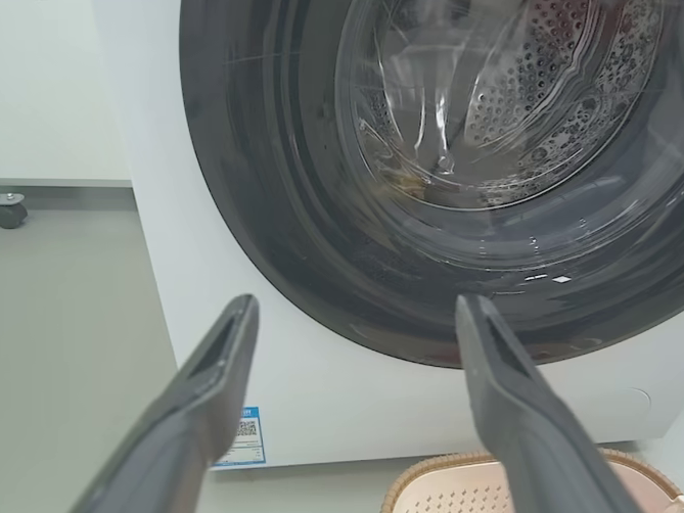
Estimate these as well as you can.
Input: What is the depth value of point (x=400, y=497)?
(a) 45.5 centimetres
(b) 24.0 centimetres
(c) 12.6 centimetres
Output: (a) 45.5 centimetres
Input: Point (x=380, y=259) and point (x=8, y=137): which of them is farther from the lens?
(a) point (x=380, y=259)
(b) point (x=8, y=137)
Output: (b) point (x=8, y=137)
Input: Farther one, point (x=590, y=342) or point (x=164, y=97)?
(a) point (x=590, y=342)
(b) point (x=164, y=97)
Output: (a) point (x=590, y=342)
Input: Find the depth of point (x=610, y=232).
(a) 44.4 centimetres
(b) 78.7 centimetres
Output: (a) 44.4 centimetres
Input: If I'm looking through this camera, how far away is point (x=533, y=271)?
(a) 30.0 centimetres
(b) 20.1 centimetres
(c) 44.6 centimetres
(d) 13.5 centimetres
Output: (c) 44.6 centimetres
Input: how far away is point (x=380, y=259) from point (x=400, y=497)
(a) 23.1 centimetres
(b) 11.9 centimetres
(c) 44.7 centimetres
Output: (a) 23.1 centimetres
